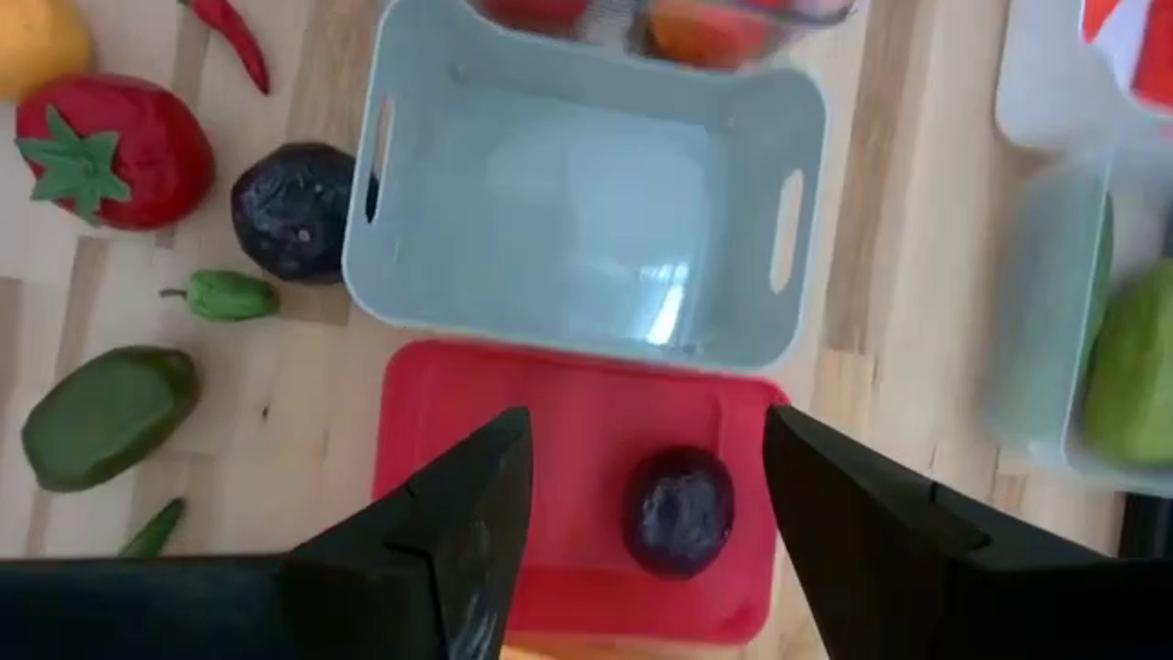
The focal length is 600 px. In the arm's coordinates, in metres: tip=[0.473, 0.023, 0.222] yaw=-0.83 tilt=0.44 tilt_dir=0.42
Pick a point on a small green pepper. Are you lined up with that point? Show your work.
Small green pepper: pixel (231, 292)
Where the gripper would land: (556, 389)
Error right in the image ≈ -0.159 m
Error up in the image ≈ 0.048 m
Image right, in the arm's axes = (cos(yaw), sin(yaw)) = (cos(-0.83), sin(-0.83)) = (0.675, -0.738)
Image up, in the arm's axes = (-sin(yaw), cos(yaw)) = (0.738, 0.675)
Move = error right × image right + error up × image up = -0.159 × (0.675, -0.738) + 0.048 × (0.738, 0.675) = (-0.072, 0.150) m
New position = tip + move = (0.473, 0.023) + (-0.072, 0.150) = (0.401, 0.173) m
Length of the move = √((-0.072)² + 0.150²) = 0.166 m
Lined up (within 0.02 m)? 0.166 ≥ 0.02, so no
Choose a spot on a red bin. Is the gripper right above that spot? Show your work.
Red bin: pixel (583, 433)
Where the gripper would land: (556, 389)
Error right in the image ≈ 0.015 m
Error up in the image ≈ -0.023 m
Image right, in the arm's axes = (cos(yaw), sin(yaw)) = (cos(-0.83), sin(-0.83)) = (0.675, -0.738)
Image up, in the arm's axes = (-sin(yaw), cos(yaw)) = (0.738, 0.675)
Move = error right × image right + error up × image up = 0.015 × (0.675, -0.738) + (-0.023) × (0.738, 0.675) = (-0.007, -0.027) m
New position = tip + move = (0.473, 0.023) + (-0.007, -0.027) = (0.466, -0.004) m
Length of the move = √((-0.007)² + (-0.027)²) = 0.028 m
Lined up (within 0.02 m)? 0.028 ≥ 0.02, so no
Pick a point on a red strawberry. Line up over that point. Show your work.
Red strawberry: pixel (101, 149)
Where the gripper would land: (556, 389)
Error right in the image ≈ -0.191 m
Error up in the image ≈ 0.100 m
Image right, in the arm's axes = (cos(yaw), sin(yaw)) = (cos(-0.83), sin(-0.83)) = (0.675, -0.738)
Image up, in the arm's axes = (-sin(yaw), cos(yaw)) = (0.738, 0.675)
Move = error right × image right + error up × image up = -0.191 × (0.675, -0.738) + 0.100 × (0.738, 0.675) = (-0.055, 0.208) m
New position = tip + move = (0.473, 0.023) + (-0.055, 0.208) = (0.418, 0.231) m
Length of the move = √((-0.055)² + 0.208²) = 0.215 m
Lined up to begin with (within 0.02 m)? 0.215 ≥ 0.02, so no
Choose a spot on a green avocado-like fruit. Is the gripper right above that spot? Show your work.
Green avocado-like fruit: pixel (107, 413)
Where the gripper would land: (556, 389)
Error right in the image ≈ -0.199 m
Error up in the image ≈ -0.009 m
Image right, in the arm's axes = (cos(yaw), sin(yaw)) = (cos(-0.83), sin(-0.83)) = (0.675, -0.738)
Image up, in the arm's axes = (-sin(yaw), cos(yaw)) = (0.738, 0.675)
Move = error right × image right + error up × image up = -0.199 × (0.675, -0.738) + (-0.009) × (0.738, 0.675) = (-0.141, 0.141) m
New position = tip + move = (0.473, 0.023) + (-0.141, 0.141) = (0.332, 0.164) m
Length of the move = √((-0.141)² + 0.141²) = 0.199 m
Lined up (within 0.02 m)? 0.199 ≥ 0.02, so no
